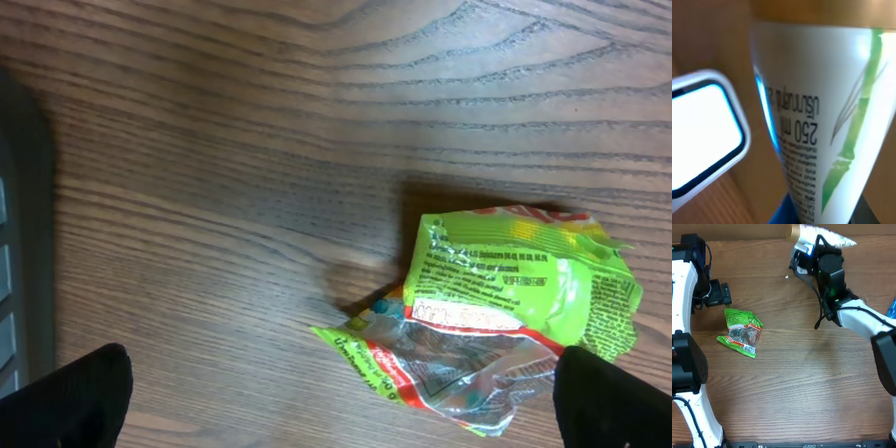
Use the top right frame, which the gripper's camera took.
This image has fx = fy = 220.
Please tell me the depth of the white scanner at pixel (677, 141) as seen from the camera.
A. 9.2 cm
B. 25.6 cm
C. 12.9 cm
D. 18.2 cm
D. 18.2 cm
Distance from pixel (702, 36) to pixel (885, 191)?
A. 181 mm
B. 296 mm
B. 296 mm
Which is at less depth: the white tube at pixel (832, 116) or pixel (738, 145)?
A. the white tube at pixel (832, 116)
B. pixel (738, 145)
A. the white tube at pixel (832, 116)
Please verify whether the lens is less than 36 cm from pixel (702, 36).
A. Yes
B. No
A. Yes
